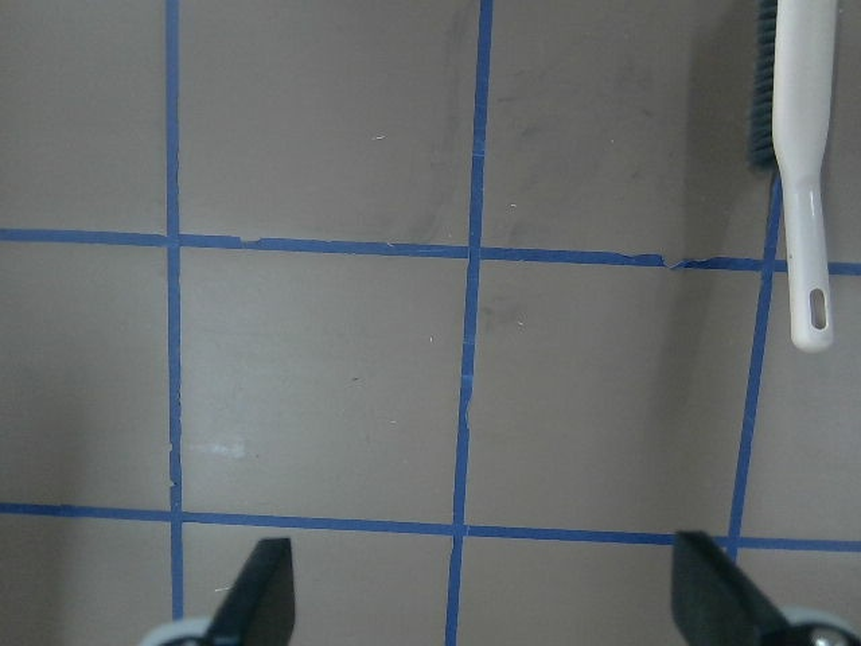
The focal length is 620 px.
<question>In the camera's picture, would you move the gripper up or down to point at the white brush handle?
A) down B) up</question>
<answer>B)</answer>
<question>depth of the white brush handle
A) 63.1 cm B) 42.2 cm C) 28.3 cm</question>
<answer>B)</answer>
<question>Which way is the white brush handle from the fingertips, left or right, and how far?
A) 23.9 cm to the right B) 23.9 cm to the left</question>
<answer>A)</answer>
